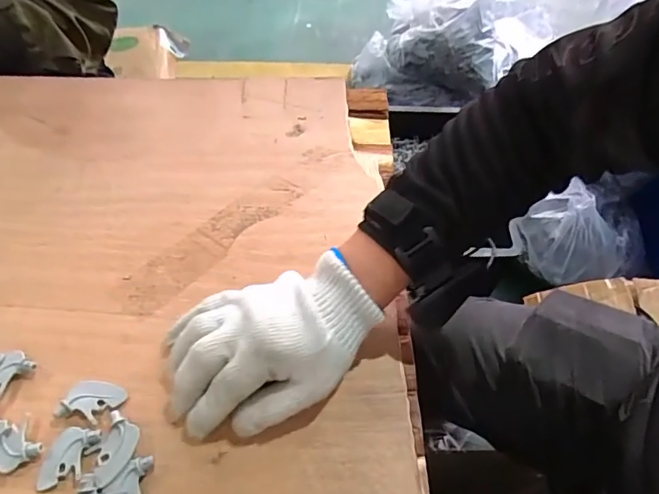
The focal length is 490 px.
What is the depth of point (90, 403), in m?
0.370
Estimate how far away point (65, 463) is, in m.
0.348
